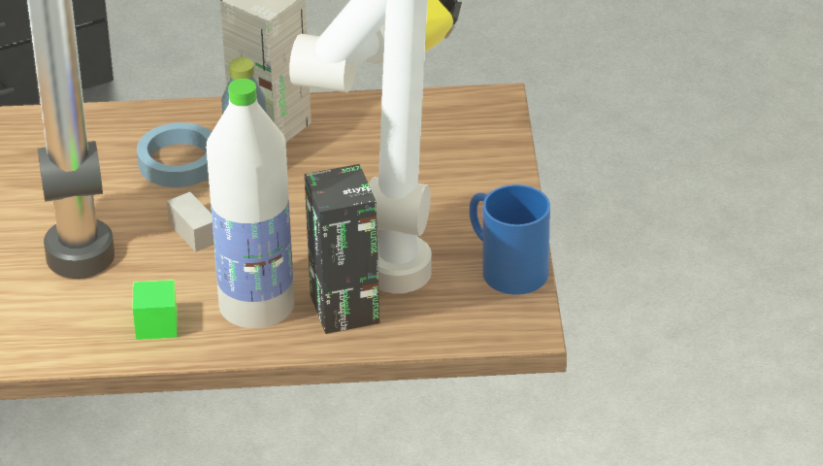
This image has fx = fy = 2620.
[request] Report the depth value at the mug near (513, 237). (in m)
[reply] 3.01 m.
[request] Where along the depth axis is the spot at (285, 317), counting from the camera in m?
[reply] 3.03 m.
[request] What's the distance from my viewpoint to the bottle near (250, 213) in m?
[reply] 2.91 m.
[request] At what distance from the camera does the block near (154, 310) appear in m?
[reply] 2.98 m.
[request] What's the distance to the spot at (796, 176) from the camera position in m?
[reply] 4.63 m.
